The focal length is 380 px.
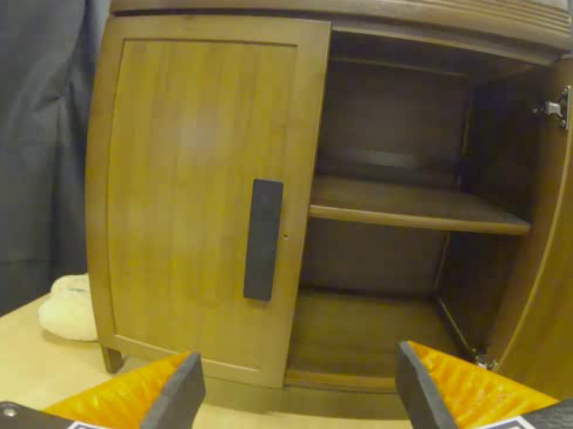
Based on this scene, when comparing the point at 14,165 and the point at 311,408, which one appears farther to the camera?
the point at 14,165

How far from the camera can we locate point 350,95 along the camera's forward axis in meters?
0.749

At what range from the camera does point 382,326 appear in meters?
0.723

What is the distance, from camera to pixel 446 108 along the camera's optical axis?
29.00 inches

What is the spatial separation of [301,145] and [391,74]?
0.435 metres

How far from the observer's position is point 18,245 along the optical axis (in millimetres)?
1126

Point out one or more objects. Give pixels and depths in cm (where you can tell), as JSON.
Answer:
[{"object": "shoe cabinet", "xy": [338, 121], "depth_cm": 77.0}, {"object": "bare shelf", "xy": [414, 206]}]

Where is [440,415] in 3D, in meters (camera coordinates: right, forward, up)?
(0.049, 0.100, -0.077)

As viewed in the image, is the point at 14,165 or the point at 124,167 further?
the point at 14,165

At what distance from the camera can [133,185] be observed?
0.484 meters

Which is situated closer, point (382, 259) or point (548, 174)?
point (548, 174)

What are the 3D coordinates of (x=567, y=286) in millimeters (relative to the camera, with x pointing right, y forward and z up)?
(318, 339, -108)

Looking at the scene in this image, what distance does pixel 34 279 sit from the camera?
120.7cm

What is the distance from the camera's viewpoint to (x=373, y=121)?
2.506 feet

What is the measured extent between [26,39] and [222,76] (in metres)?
1.135

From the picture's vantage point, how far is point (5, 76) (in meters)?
0.945

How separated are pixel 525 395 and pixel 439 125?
758mm

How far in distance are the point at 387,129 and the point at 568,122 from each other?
0.449 m
